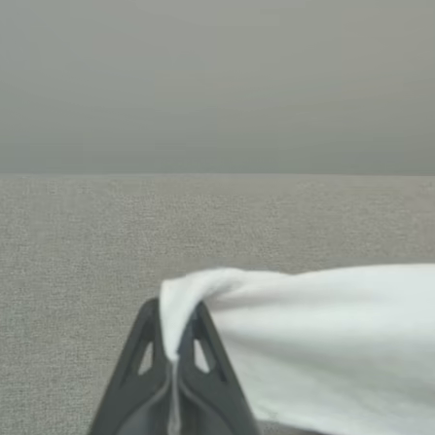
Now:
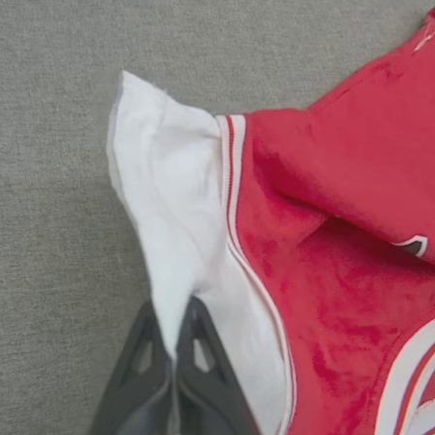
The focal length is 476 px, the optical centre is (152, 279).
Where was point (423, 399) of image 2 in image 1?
out of view
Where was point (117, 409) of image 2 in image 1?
on the gripper
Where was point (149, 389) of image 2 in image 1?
on the gripper
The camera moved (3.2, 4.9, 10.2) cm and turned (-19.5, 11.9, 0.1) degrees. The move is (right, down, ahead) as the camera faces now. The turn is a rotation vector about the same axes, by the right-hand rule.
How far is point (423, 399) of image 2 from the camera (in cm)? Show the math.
Match in image 1: out of view, so can't triangulate
Depth ≈ 24.1 cm
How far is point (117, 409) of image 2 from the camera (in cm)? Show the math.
Match in image 1: it moves with the camera, so can't triangulate
Depth ≈ 7.5 cm
